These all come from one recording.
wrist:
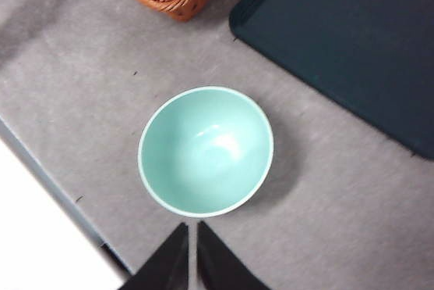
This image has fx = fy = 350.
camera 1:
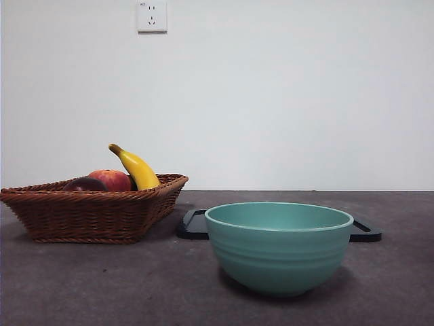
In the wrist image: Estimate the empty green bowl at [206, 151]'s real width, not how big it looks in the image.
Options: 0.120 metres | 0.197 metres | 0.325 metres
0.120 metres
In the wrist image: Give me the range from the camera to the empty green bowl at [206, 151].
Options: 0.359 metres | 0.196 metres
0.359 metres
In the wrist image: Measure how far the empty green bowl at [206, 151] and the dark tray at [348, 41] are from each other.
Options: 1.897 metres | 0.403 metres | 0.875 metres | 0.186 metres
0.186 metres
